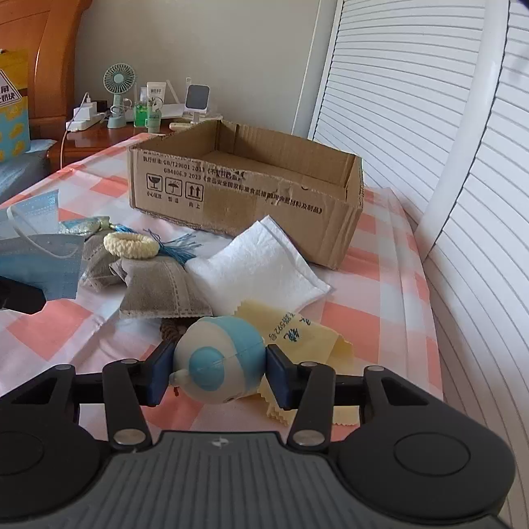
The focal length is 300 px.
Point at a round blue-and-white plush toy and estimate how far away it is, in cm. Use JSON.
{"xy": [220, 357], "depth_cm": 11.7}
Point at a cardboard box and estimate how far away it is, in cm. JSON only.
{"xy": [217, 177], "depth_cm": 28.5}
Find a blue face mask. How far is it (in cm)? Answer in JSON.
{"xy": [18, 243], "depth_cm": 13.8}
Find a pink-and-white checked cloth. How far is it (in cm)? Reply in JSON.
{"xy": [378, 302], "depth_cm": 27.2}
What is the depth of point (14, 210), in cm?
14.6
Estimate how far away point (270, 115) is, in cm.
101.1
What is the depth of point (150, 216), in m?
0.346
